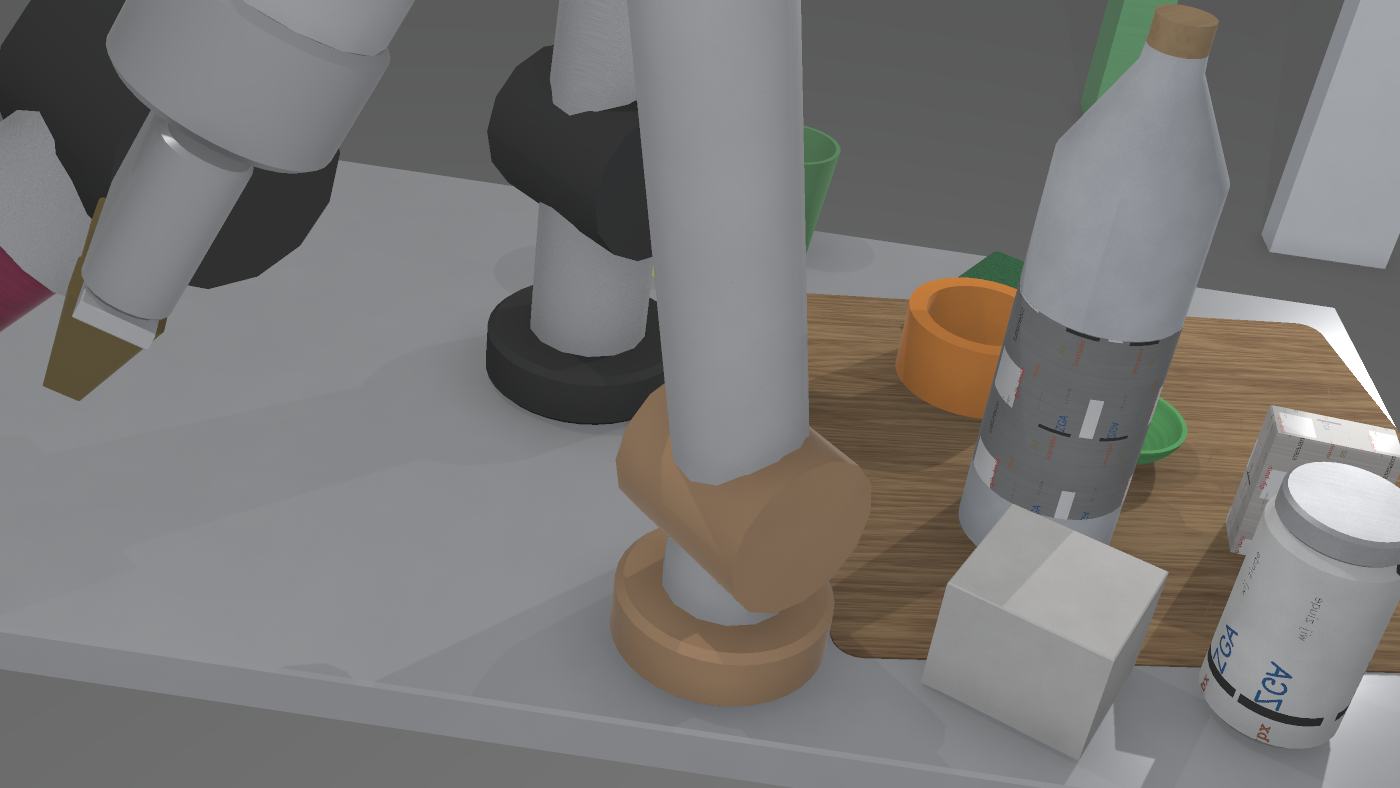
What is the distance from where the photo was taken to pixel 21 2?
3.791 meters

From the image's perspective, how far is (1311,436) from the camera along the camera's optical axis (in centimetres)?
87.9

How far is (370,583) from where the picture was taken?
81.3cm

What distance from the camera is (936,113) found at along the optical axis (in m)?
3.910

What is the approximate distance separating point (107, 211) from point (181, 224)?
0.135 feet

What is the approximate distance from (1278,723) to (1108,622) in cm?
10.7

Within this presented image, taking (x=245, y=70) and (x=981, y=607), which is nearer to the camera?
(x=245, y=70)

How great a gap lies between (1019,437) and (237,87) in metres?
0.526

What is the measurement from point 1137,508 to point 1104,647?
232 mm

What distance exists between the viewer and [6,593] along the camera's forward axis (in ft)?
2.543

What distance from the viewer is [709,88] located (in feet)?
1.908

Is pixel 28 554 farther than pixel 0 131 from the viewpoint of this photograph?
Yes

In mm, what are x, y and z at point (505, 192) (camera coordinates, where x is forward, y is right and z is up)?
(1200, -148, 153)

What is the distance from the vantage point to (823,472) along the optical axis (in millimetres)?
715

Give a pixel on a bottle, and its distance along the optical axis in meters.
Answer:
(1104,291), 0.788 meters

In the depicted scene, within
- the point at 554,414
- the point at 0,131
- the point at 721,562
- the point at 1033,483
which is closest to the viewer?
the point at 0,131

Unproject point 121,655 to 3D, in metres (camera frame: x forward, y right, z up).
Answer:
(0.757, -0.277, -0.125)

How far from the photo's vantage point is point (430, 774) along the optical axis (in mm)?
1939
